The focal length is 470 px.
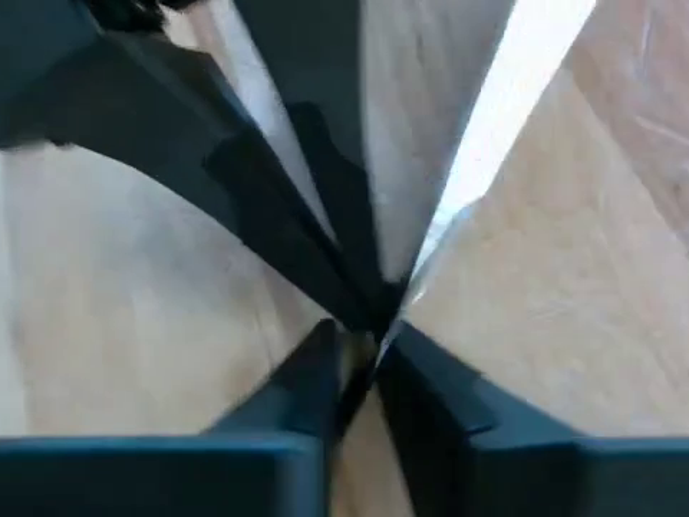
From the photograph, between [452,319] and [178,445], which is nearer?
[178,445]

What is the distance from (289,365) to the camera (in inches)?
3.07

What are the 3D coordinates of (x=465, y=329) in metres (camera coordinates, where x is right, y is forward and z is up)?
(0.028, 0.110, -0.017)

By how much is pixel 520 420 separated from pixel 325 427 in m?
0.026

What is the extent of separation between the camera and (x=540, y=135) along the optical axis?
0.120 m

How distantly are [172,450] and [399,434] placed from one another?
0.209 feet

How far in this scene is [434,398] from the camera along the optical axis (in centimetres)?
7.1

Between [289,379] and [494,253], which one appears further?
[494,253]

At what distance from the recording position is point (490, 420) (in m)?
0.062

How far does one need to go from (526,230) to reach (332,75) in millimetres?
63

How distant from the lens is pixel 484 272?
11.2 cm

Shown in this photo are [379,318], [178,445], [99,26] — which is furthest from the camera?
[379,318]

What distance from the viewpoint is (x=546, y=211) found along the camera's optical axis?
11.5 cm

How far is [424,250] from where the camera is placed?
0.113 metres

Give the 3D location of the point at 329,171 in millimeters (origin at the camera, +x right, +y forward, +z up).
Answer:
(-3, 85, 16)

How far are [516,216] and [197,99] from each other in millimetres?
78

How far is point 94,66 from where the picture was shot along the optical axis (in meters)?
0.067

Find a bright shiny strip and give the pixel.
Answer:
(491, 122)
